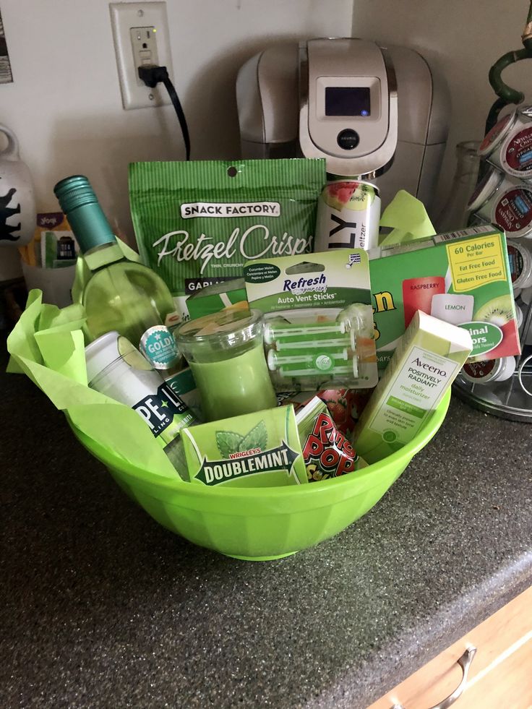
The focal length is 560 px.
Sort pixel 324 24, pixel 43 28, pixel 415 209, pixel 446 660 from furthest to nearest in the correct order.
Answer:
pixel 324 24, pixel 43 28, pixel 415 209, pixel 446 660

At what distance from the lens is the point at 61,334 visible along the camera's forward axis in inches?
18.4

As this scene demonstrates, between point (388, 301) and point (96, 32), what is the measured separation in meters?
0.62

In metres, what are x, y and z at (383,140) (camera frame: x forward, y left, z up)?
(0.75, -0.16, 0.29)

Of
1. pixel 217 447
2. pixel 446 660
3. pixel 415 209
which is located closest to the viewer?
pixel 217 447

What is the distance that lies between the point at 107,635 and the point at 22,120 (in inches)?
28.1

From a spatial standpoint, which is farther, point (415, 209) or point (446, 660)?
point (415, 209)

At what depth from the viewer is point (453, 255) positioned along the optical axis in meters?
0.54

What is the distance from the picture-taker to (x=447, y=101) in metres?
0.81

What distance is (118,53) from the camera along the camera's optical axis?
2.79 feet

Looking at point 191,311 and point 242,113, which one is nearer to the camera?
point 191,311

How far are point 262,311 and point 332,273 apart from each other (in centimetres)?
8

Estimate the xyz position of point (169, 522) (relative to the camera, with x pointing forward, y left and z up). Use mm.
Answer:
(468, 81, -141)

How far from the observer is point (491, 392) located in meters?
0.73

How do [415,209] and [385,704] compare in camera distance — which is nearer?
[385,704]

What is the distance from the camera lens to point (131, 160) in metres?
0.94

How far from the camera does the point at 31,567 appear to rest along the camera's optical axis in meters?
0.53

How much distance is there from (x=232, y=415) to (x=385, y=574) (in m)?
0.20

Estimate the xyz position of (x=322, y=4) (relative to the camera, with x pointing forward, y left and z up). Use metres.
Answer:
(1.00, -0.10, 0.63)

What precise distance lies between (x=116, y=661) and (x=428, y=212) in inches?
30.6

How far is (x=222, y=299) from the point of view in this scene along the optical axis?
576 millimetres

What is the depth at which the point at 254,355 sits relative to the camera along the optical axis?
507mm

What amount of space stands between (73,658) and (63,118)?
739 mm
